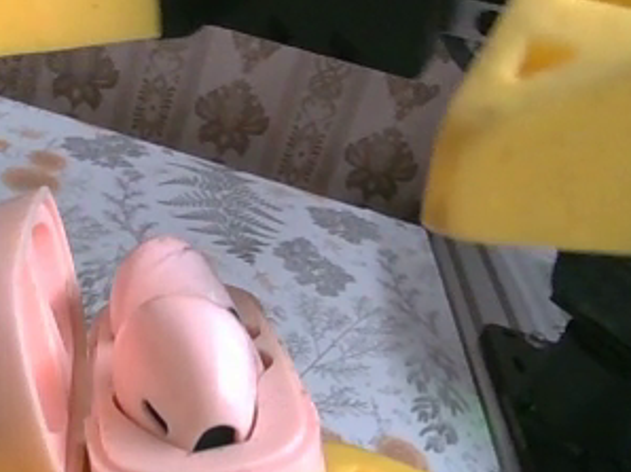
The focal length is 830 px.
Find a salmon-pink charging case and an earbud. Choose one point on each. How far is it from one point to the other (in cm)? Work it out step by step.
Salmon-pink charging case: pixel (3, 388), depth ≈ 6.6 cm
Earbud: pixel (185, 360), depth ≈ 6.8 cm
Gap across the image ≈ 1.5 cm
Depth gap = 6.8 − 6.6 = 0.2 cm
Distance = √(gap across the image² + depth gap²) = √(1.5² + 0.2²) = 1.5 cm
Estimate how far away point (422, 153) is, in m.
0.737
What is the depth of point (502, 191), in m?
0.084
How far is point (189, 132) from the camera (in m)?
0.754
